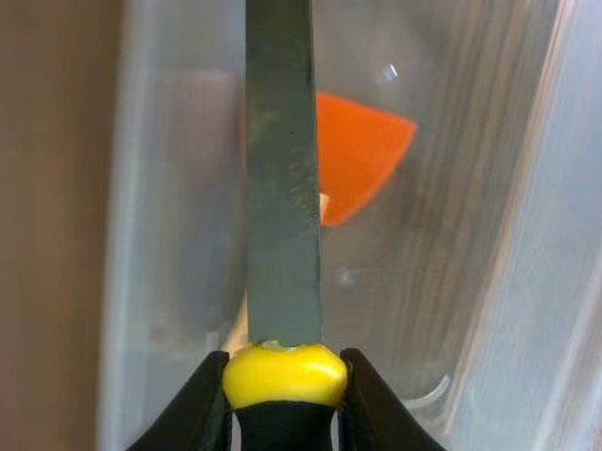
[request] Find which of the spot at pixel (x=147, y=40) and the spot at pixel (x=5, y=312) lies farther from the camera. Answer in a sentence.
[reply] Between the spot at pixel (x=147, y=40) and the spot at pixel (x=5, y=312), the one lying at greater depth is the spot at pixel (x=5, y=312).
[request] Find which of the spot at pixel (x=548, y=20) and the spot at pixel (x=184, y=253) lies farther from the camera. Answer in a sentence.
[reply] Between the spot at pixel (x=548, y=20) and the spot at pixel (x=184, y=253), the one lying at greater depth is the spot at pixel (x=184, y=253).
[request] Find which of the spot at pixel (x=524, y=183) and the spot at pixel (x=178, y=316) lies farther from the camera. Answer in a sentence.
[reply] Between the spot at pixel (x=524, y=183) and the spot at pixel (x=178, y=316), the one lying at greater depth is the spot at pixel (x=178, y=316).
[request] How far away from the viewer does the spot at pixel (x=483, y=274) sit? Answer in a sentence.
[reply] The depth at the spot at pixel (x=483, y=274) is 9.5in.
